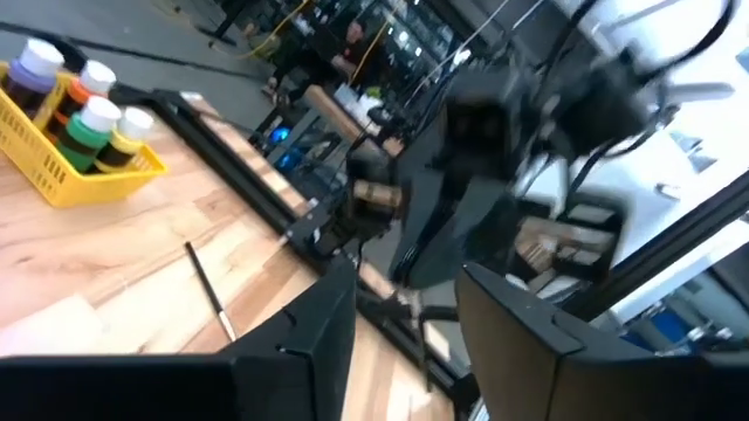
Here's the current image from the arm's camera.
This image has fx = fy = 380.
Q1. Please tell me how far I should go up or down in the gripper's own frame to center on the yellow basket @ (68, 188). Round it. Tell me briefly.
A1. It's 4 centimeters down.

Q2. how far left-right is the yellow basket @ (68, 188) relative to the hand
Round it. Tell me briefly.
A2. Estimate: 30 centimeters to the left.

